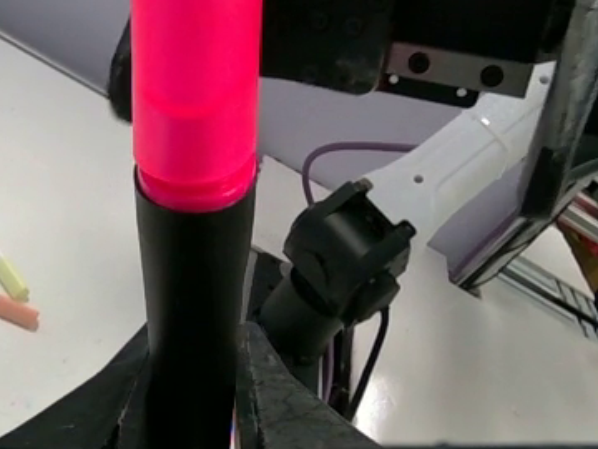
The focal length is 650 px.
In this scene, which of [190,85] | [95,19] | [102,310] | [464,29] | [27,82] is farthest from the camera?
[95,19]

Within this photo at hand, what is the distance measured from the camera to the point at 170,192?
83 millimetres

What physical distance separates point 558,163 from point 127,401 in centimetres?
8.3

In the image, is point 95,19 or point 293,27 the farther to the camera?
point 95,19

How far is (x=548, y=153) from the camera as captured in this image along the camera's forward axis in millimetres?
119

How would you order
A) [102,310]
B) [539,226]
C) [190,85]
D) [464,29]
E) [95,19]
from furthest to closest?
[539,226] > [95,19] > [102,310] > [464,29] > [190,85]

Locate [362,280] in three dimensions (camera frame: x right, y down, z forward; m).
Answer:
(0.044, 0.040, 0.464)

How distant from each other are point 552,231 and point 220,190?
1259 mm

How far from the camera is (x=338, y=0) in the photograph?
18.6 cm

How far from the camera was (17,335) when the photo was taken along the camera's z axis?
1.346 ft

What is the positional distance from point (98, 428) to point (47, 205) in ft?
1.558

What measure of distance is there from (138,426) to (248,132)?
0.042 m

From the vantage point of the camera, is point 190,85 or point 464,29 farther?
point 464,29

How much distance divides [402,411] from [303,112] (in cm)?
36.0

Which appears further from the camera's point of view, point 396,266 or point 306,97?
point 306,97

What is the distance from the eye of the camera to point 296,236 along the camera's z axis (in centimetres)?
48.3

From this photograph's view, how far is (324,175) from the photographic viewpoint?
81.4cm

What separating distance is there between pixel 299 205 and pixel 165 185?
674 mm

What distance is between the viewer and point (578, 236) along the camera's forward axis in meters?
1.395

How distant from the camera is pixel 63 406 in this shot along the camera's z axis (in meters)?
0.086

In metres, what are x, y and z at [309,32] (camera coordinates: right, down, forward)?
(0.003, -0.055, 0.191)

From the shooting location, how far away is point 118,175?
0.606m

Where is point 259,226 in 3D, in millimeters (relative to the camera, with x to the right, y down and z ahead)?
(-42, 3, 674)
